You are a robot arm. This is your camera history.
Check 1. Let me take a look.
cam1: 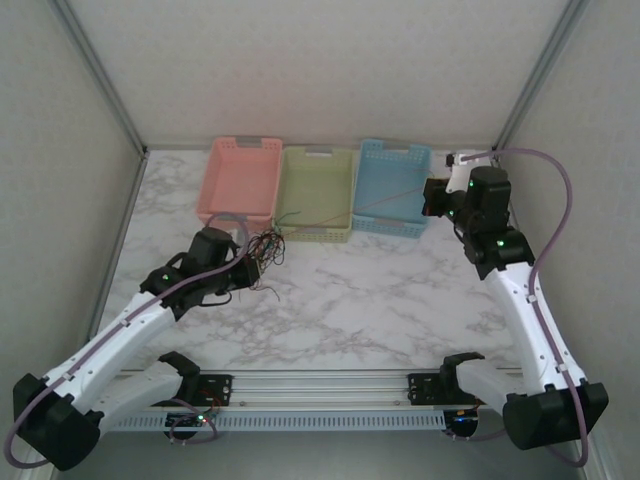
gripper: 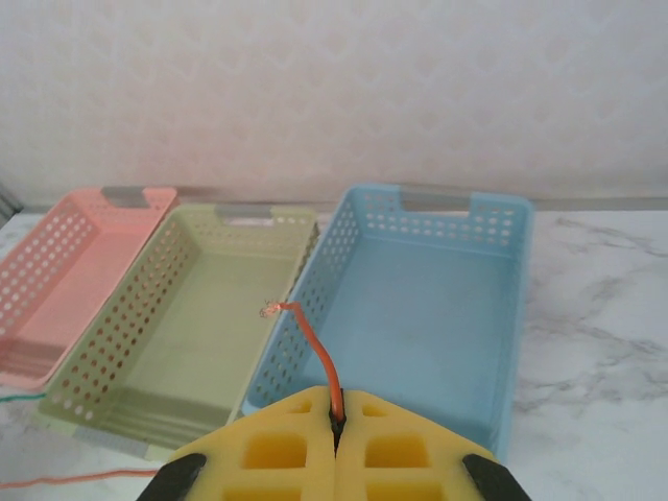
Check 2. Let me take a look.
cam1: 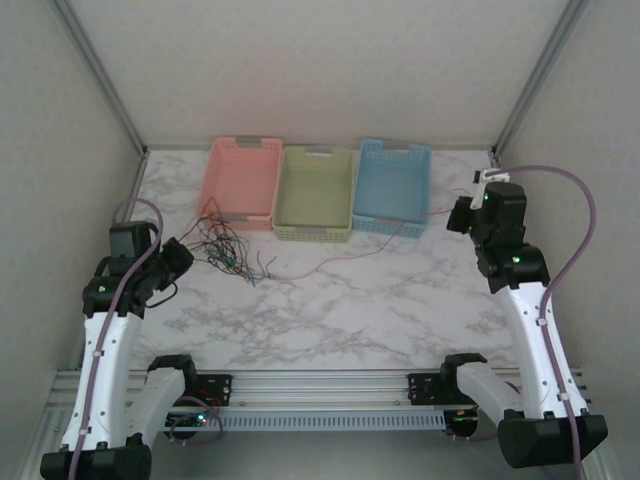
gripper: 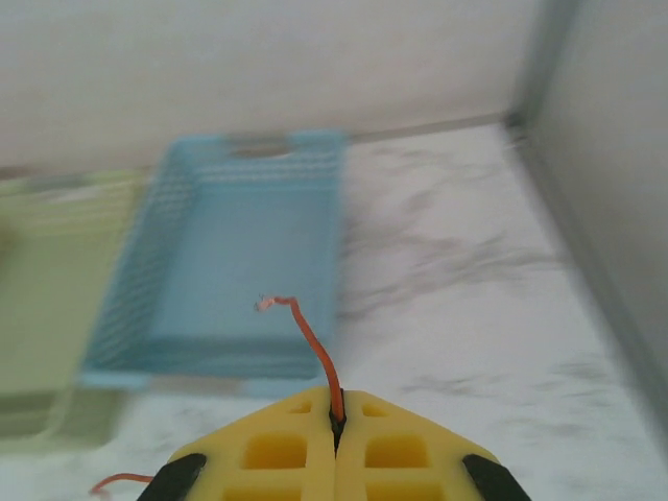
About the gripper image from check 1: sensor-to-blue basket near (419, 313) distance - 0.460 m
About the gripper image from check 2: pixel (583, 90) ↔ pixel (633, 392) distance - 0.339 m
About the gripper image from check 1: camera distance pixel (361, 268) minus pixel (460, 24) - 0.110 m
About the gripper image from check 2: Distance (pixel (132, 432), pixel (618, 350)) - 0.459 m
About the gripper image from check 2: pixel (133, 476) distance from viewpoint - 0.358 m
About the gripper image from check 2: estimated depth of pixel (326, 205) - 0.507 m
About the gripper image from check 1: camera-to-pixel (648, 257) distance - 0.451 m
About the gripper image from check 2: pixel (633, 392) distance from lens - 0.359 m
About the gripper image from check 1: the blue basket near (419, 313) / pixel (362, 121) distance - 0.246 m
